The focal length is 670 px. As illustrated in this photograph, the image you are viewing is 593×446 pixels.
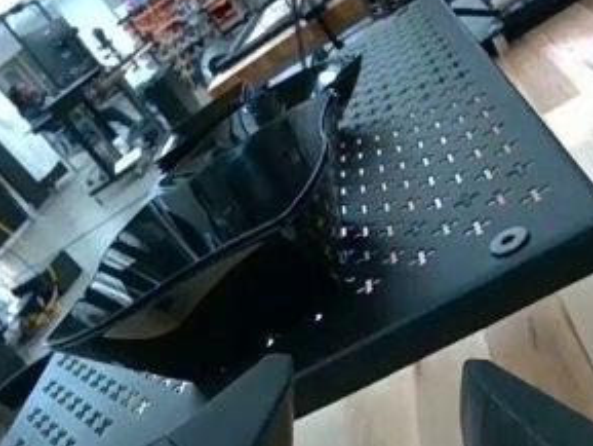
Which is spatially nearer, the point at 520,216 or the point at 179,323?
the point at 520,216

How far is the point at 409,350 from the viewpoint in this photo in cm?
16.1

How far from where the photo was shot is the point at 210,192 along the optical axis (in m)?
0.24

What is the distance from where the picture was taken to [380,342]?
0.533ft

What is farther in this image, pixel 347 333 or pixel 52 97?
pixel 52 97

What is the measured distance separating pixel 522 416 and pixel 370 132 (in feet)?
0.69

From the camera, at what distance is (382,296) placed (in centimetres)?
17.5

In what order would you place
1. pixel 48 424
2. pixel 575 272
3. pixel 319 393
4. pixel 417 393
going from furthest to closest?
pixel 417 393, pixel 48 424, pixel 319 393, pixel 575 272

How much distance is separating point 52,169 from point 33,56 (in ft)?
2.75

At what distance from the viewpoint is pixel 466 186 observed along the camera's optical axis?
0.19m

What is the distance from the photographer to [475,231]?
0.17m

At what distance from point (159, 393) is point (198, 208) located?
0.218 ft

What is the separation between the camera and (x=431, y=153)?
0.23 m

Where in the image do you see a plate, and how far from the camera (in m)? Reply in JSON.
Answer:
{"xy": [263, 179], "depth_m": 0.237}

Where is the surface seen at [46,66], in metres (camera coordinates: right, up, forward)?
(-1.805, 1.119, 5.001)

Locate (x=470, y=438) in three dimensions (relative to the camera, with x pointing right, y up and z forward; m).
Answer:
(0.027, -0.033, 0.097)

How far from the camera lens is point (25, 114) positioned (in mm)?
5054

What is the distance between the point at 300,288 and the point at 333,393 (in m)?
0.03
